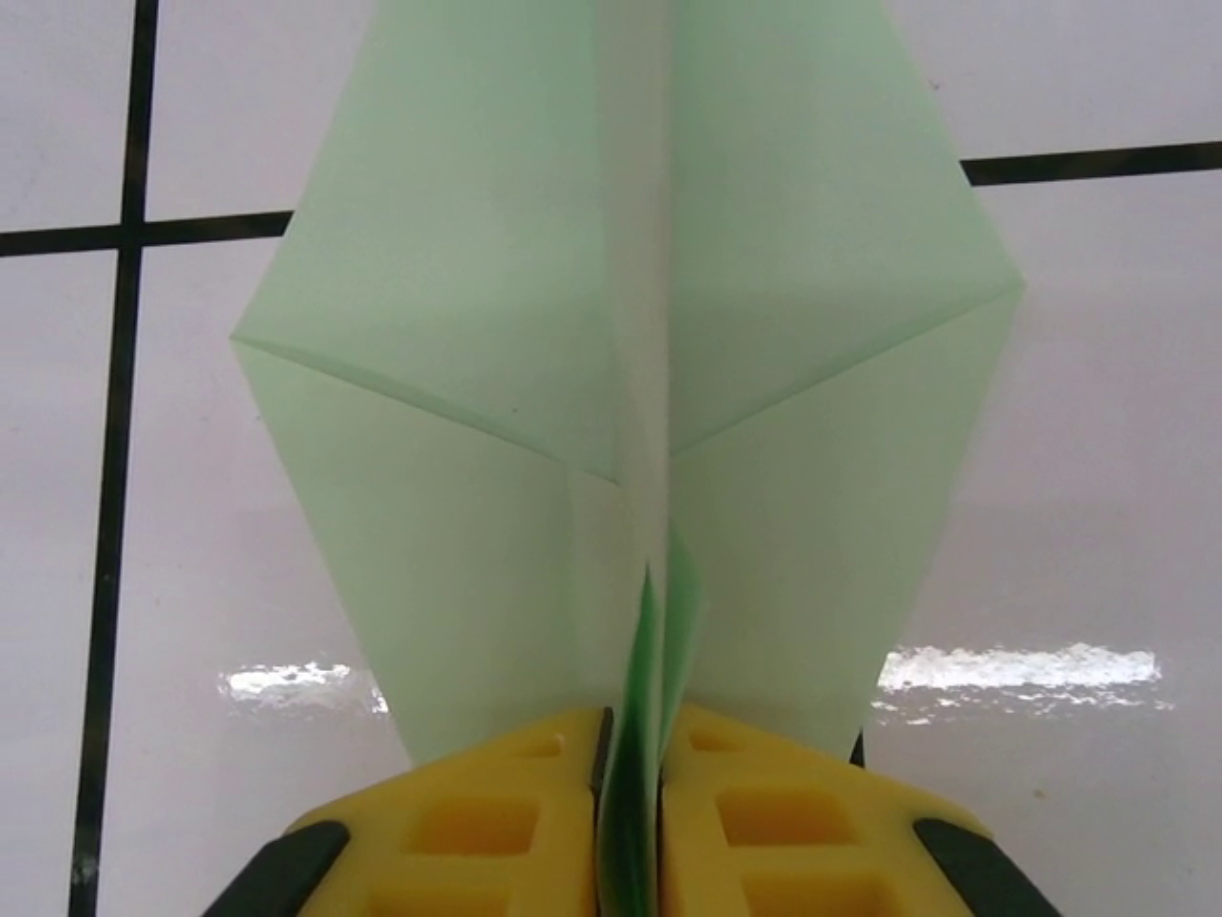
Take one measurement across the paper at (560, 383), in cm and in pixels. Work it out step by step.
True size ≈ 10.0 cm
Endpoints: (273, 265), (936, 537)
Size in pixels = √((936 − 273)² + (537 − 265)²) = 717 px
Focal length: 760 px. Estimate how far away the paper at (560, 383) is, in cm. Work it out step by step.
Depth = focal length × true size ÷ size in pixels = 760 × 10.0 ÷ 717 = 10.6 cm
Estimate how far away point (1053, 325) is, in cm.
9.9
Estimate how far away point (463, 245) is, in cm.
10.6
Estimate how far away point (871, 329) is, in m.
0.099
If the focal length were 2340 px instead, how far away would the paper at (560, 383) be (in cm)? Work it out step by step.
Depth = focal length × true size ÷ size in pixels = 2340 × 10.0 ÷ 717 = 32.6 cm
